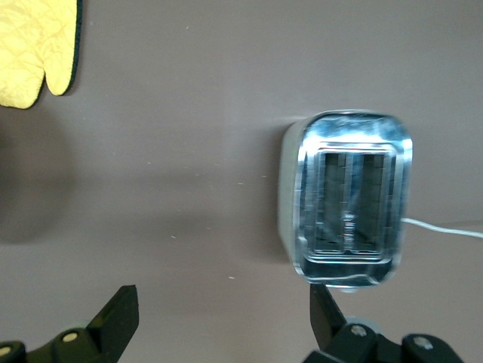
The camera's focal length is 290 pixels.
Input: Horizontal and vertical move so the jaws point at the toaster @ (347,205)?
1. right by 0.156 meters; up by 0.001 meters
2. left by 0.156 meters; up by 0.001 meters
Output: 1.
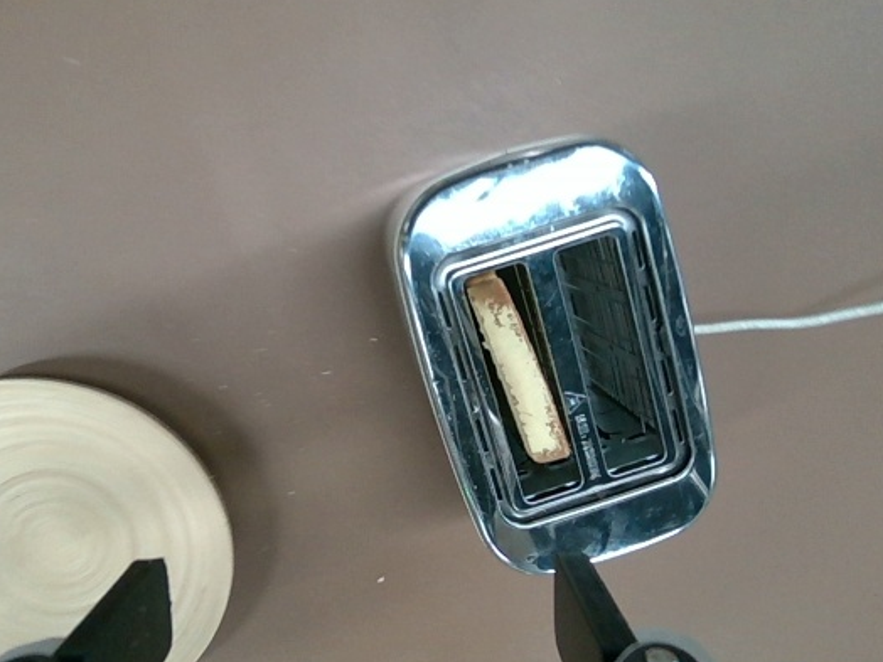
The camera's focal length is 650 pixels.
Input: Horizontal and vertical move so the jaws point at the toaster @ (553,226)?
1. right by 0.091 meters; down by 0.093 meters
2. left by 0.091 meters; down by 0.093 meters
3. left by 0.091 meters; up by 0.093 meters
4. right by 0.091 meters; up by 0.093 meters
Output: 4.
